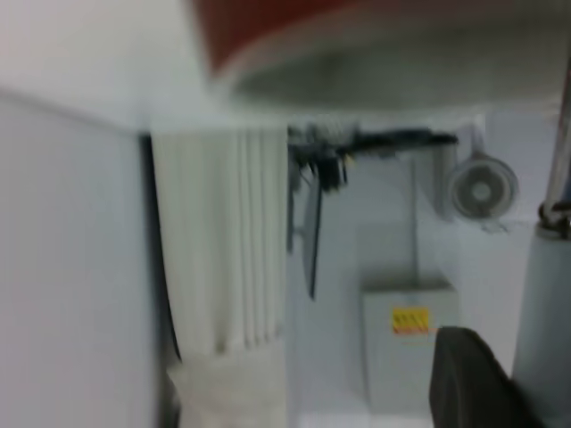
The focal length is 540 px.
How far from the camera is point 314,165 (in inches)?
81.00

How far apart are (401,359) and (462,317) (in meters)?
0.443

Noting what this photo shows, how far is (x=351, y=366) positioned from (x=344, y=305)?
394mm

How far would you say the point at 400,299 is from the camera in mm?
3273

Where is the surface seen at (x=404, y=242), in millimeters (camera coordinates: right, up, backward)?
(738, -146, -3236)

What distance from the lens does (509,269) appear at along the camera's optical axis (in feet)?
10.425

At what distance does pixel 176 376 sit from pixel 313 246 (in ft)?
2.955

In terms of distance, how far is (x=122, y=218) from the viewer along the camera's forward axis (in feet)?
2.234

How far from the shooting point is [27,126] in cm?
49.4

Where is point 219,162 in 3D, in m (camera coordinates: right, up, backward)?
(-0.084, 0.077, -0.748)

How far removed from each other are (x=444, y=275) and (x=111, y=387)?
112.13 inches

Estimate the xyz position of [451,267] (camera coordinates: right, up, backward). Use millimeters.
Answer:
(1006, -292, -3219)

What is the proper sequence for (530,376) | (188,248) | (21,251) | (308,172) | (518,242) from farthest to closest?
(518,242) > (308,172) > (188,248) > (21,251) > (530,376)

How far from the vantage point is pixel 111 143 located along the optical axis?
0.664 meters

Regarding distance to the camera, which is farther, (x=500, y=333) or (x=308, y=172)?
(x=500, y=333)

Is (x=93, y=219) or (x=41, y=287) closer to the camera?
(x=41, y=287)

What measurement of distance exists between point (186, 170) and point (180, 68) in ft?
1.147

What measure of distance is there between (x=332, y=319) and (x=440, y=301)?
0.652m

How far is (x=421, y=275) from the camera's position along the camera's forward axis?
324.5 centimetres

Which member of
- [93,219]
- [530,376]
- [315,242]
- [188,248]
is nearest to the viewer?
[530,376]

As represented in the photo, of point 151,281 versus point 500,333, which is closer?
point 151,281

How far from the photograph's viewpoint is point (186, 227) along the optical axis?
0.758 m

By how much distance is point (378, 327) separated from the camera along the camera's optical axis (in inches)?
130.36
